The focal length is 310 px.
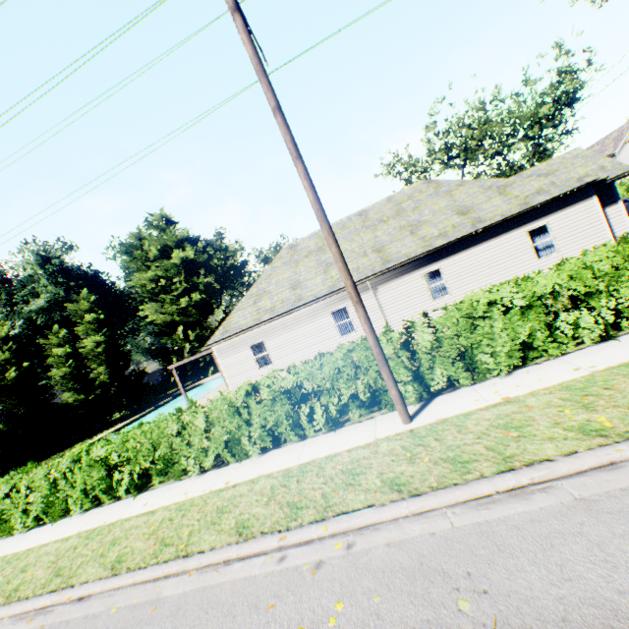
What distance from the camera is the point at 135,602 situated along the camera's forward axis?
15.4ft

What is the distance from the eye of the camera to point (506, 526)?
3.43 m

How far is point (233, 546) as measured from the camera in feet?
15.8

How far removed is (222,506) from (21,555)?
20.9 ft

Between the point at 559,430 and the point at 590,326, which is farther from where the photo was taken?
the point at 590,326

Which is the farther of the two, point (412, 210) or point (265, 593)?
point (412, 210)

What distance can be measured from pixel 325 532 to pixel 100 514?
764cm

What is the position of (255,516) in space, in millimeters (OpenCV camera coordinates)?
(-1020, 3464, 5395)

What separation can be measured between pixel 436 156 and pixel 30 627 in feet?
163

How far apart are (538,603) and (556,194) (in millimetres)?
16595

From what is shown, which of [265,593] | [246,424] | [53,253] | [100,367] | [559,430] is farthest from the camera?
[53,253]

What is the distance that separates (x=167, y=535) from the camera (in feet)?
19.7

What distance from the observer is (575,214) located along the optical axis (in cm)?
1426

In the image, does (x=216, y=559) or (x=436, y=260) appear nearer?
(x=216, y=559)

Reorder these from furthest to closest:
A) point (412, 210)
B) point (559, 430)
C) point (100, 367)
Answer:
1. point (100, 367)
2. point (412, 210)
3. point (559, 430)

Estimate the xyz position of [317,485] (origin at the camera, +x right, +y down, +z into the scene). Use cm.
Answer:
(6, 301, 555)

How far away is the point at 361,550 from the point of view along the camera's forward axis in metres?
3.92

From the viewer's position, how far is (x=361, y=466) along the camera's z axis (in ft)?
18.2

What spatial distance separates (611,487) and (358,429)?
438cm

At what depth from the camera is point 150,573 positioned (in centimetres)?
505

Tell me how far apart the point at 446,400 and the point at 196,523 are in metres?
5.55

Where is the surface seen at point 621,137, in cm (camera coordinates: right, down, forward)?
(5832, -3369, 5972)

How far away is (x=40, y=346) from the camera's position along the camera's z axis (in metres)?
41.0
